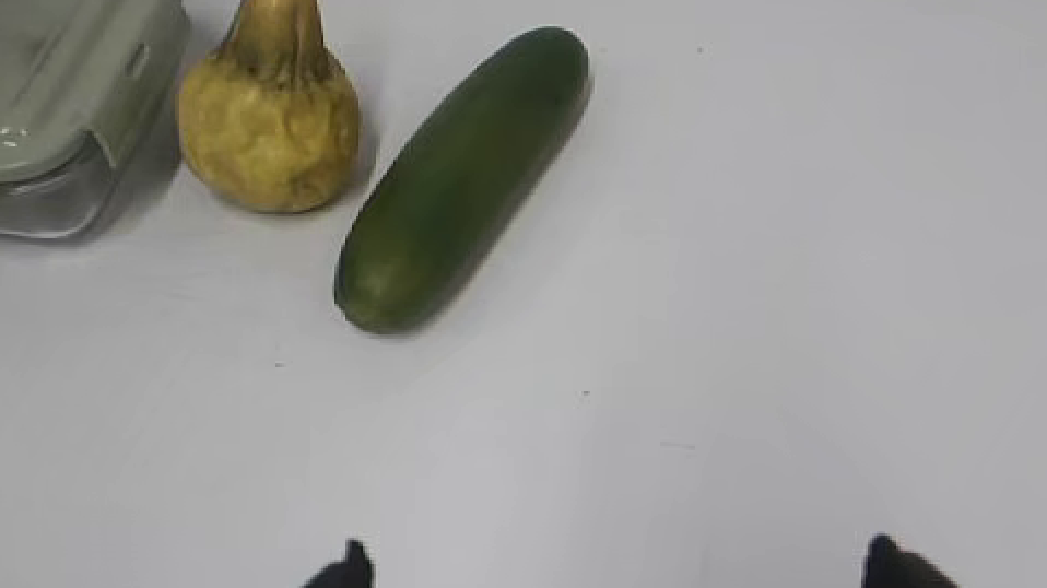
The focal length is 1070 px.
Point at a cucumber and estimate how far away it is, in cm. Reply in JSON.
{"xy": [453, 186], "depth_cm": 41.0}
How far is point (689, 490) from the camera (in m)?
0.38
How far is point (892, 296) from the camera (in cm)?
44.2
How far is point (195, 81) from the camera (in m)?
0.41
